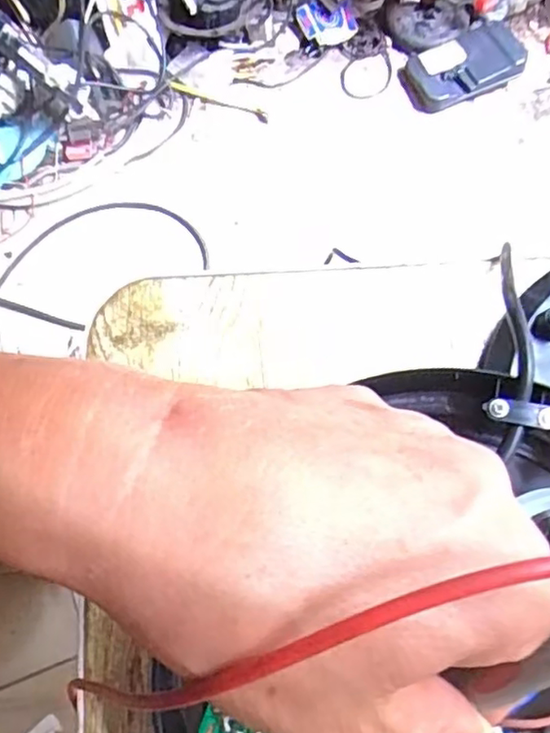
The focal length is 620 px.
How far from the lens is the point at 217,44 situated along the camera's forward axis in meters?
0.947

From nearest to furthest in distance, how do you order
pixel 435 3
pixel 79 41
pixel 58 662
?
pixel 58 662 → pixel 79 41 → pixel 435 3

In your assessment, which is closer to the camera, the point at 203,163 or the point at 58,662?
the point at 58,662

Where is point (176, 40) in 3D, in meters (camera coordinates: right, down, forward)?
(-0.148, -0.488, 0.934)

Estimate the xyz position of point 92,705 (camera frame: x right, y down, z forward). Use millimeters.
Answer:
(-76, 141, 256)

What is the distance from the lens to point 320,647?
0.106 m

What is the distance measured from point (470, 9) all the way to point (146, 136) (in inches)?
22.25

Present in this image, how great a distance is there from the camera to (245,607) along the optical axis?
0.112m

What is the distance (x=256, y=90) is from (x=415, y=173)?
0.283 m

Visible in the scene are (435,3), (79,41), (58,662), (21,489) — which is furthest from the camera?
(435,3)

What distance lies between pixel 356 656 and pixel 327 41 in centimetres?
106.0

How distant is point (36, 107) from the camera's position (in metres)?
0.895

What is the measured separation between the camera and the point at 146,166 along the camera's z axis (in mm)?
930

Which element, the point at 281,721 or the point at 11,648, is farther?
the point at 11,648

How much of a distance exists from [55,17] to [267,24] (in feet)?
1.013

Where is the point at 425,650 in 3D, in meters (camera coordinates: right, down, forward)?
(0.029, 0.056, 0.121)

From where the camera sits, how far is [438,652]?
122 millimetres

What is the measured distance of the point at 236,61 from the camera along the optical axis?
96.6 centimetres

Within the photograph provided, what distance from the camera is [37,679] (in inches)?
26.68

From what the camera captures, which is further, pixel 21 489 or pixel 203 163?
pixel 203 163

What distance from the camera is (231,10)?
0.919 meters

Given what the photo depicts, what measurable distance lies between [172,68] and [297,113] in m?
0.202
